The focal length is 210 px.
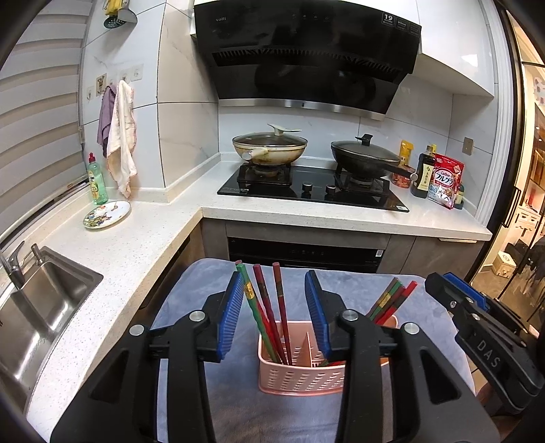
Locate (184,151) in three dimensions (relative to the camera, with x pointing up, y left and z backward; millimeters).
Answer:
(284, 360, -767)

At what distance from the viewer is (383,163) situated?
0.685 m

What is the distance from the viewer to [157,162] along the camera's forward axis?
2.034ft

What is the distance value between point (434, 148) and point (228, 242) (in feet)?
3.741

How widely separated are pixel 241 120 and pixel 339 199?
710mm

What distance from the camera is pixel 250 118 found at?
3.472 ft

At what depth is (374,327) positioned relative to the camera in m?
0.070

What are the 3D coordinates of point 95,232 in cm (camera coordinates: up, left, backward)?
(-3.8, 57.8, -49.9)

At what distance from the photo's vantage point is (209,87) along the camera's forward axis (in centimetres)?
86.7

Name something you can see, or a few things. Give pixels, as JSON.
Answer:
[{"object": "green chopstick", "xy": [247, 290]}]

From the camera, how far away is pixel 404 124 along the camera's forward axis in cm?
95.5

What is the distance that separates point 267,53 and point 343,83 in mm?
376

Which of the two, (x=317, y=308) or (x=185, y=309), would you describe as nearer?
(x=317, y=308)

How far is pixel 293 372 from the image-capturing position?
0.196 meters

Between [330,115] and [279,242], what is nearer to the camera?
[279,242]

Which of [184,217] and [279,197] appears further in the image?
[279,197]

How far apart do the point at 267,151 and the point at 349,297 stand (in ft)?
1.848

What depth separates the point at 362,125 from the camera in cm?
100.5
